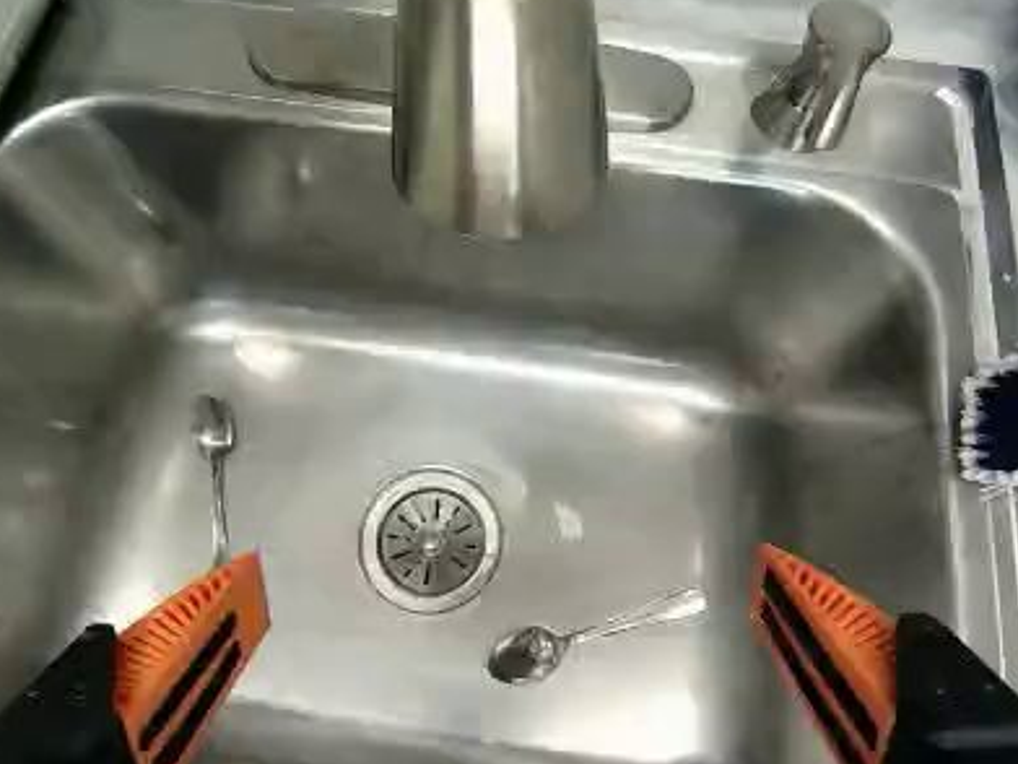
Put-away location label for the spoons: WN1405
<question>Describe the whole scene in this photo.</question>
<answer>The view looks down into a stainless steel sink with a round drain in its base and a metal faucet overhead. Two metal spoons lie in the basin, one on the left and one to the right of the drain. Part of a dark blue object with white bristles shows at the right edge, and two gripper fingers reach in from the bottom.</answer>
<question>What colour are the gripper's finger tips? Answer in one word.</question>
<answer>Orange</answer>
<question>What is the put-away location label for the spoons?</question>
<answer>The put-away location label for the spoons is WN1405.</answer>
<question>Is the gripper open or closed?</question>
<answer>The gripper is open, with its two fingers spread wide apart.</answer>
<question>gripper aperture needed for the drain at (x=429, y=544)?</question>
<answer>About 11.4 cm</answer>
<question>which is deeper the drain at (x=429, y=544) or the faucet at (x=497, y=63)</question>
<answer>The drain</answer>
